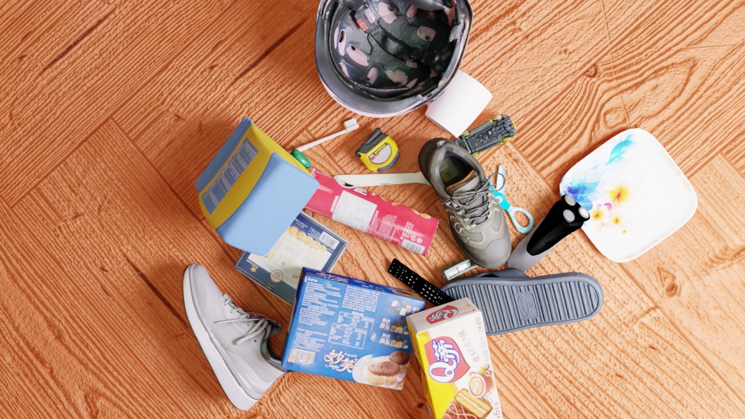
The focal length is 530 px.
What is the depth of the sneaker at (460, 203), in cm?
84.0
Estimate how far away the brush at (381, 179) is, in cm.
92.7
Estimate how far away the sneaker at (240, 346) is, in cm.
90.9
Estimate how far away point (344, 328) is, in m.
0.844
